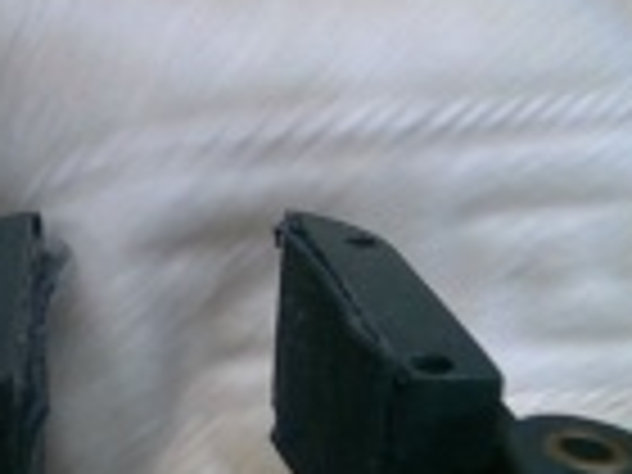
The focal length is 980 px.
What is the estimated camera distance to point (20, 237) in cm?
10.0

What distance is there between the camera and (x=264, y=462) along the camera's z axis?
0.409ft

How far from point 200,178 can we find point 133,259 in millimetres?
16

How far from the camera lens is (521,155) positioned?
146mm

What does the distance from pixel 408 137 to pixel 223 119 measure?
0.026 m

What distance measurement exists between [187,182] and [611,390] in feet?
0.201

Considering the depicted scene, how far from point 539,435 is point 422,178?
0.069 meters

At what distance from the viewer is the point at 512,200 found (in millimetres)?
145

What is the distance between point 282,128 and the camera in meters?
0.142

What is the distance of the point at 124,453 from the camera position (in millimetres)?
119

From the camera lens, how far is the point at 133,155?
13.6 cm

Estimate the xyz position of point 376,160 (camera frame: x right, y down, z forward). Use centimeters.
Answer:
(0.8, -1.1, 14.3)

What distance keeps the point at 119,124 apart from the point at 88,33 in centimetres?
1.7

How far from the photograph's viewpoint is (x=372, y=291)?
0.090m

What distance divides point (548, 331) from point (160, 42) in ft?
0.220

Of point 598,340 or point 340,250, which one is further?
point 598,340

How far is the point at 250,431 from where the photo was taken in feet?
0.413

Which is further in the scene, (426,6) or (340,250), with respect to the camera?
(426,6)

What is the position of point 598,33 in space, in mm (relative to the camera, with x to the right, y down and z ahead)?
(41, -31, 164)

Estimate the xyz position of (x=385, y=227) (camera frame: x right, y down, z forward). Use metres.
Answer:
(0.009, -0.001, 0.143)

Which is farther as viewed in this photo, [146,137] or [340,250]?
[146,137]
